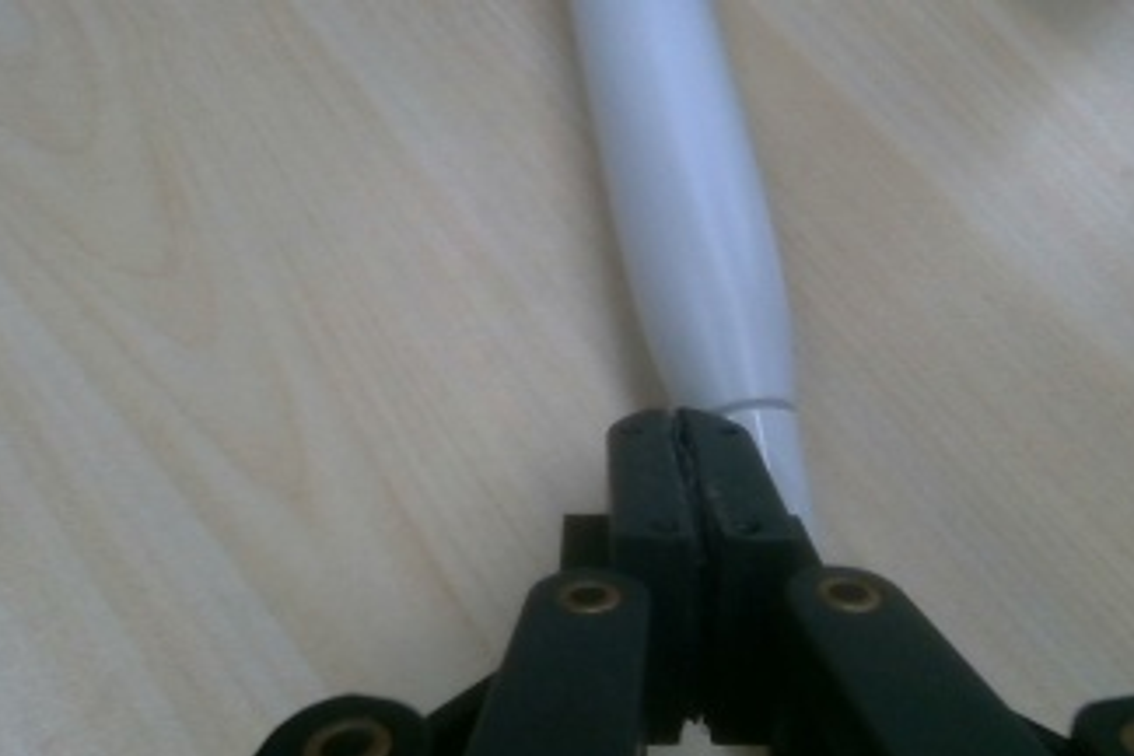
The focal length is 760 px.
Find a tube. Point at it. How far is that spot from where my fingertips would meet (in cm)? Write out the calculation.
Where the fingertips would meet: pixel (660, 464), depth ≈ 11.2 cm
Tube: pixel (684, 194), depth ≈ 10.6 cm
Forward = object depth - fingertip depth = 10.6 - 11.2 = -0.6 cm
Right of the fingertips ≈ 0.3 cm
Down from the fingertips ≈ -3.8 cm
Total distance = sqrt(forward^2 + right^2 + down^2) = sqrt((-0.6)^2 + 0.3^2 + (-3.8)^2) = 3.9 cm
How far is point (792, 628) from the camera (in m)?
0.067
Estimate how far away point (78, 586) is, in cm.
11.0
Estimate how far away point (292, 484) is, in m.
0.119
